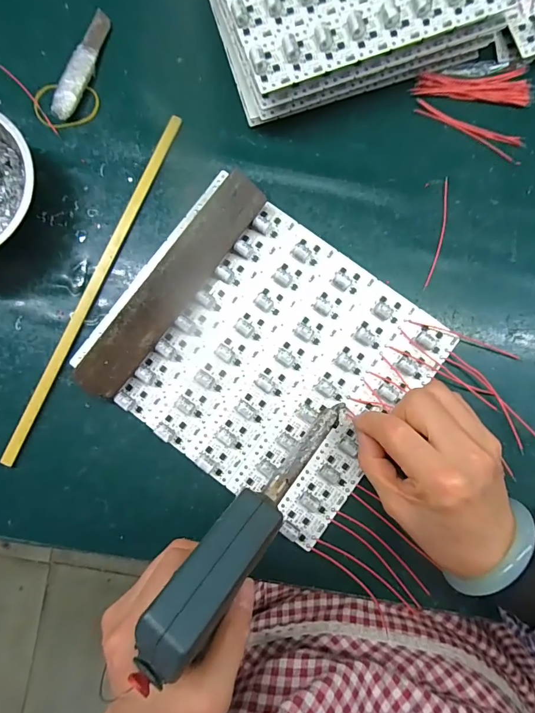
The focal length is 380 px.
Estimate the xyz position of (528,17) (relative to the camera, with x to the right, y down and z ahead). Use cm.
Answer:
(21.4, -27.8, 31.0)

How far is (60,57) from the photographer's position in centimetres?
33.9

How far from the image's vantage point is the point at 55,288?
313mm

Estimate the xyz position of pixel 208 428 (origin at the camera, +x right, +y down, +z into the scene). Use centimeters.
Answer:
(-4.7, 5.7, 29.6)

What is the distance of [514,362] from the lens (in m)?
0.298

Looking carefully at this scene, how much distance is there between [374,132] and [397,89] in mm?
43

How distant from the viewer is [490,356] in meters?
0.299

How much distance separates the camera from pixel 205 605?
6.63 inches

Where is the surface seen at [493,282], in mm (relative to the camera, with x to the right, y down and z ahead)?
(183, -60, 305)

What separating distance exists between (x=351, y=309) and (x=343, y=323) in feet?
0.041

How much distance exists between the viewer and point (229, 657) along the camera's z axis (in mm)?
205

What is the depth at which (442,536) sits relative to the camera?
22.1 cm

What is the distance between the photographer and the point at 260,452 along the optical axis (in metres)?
0.293

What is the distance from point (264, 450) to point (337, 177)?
0.763ft

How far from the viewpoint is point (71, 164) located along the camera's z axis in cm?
32.6

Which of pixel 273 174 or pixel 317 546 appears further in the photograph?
pixel 273 174

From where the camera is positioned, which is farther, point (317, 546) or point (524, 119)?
point (524, 119)

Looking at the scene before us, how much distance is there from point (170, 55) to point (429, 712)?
54.3 centimetres

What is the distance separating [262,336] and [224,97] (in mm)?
211

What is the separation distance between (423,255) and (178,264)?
19.7 centimetres
